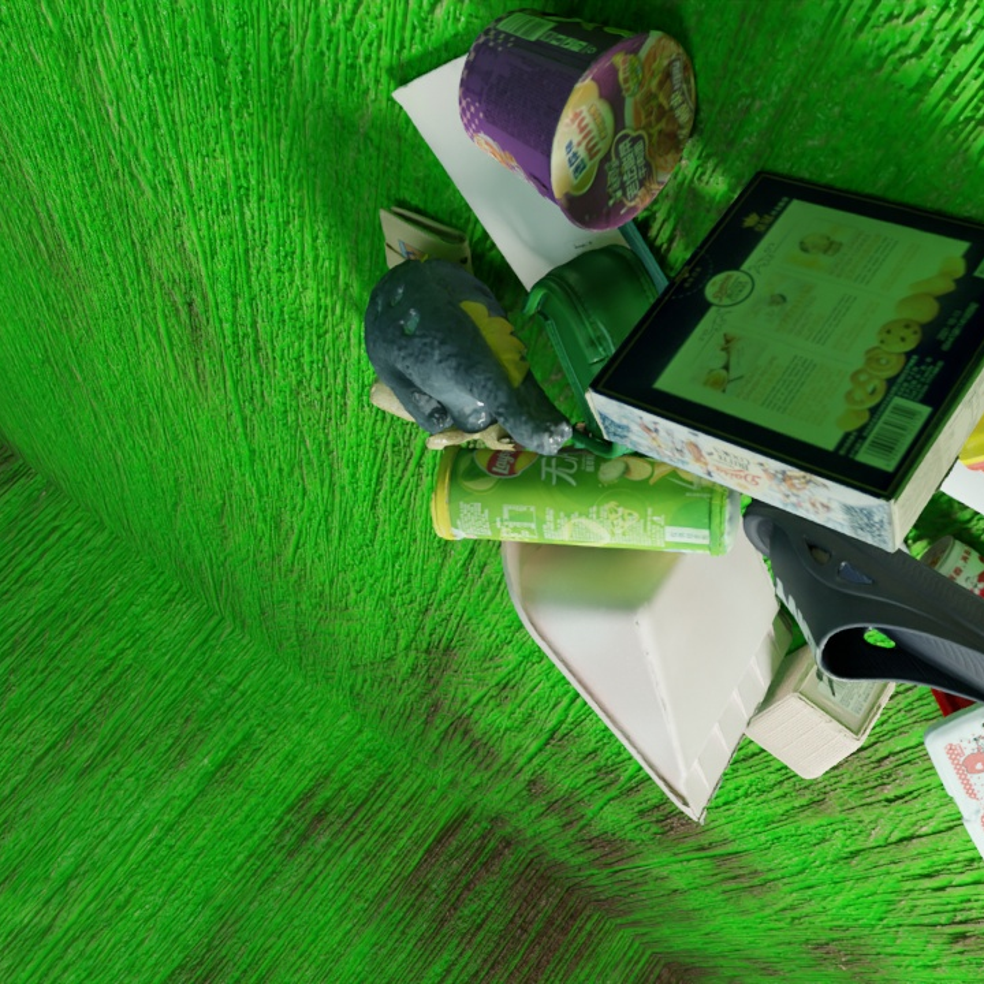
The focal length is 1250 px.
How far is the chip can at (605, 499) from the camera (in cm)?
91.9
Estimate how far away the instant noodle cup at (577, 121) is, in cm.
70.5
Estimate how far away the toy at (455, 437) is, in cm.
113.5
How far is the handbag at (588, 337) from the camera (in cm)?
83.6
